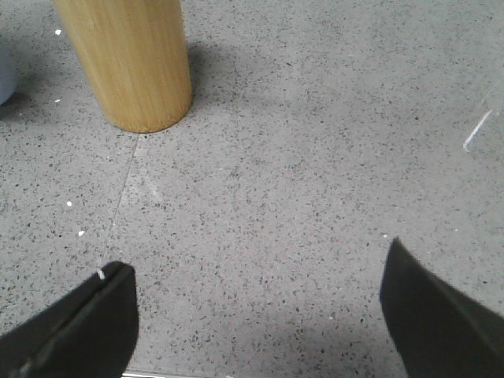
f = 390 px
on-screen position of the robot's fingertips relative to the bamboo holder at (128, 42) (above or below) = below
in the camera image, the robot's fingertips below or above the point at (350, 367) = above
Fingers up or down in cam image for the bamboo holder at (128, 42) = up
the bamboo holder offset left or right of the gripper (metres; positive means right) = -0.081
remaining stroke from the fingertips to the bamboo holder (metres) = 0.165
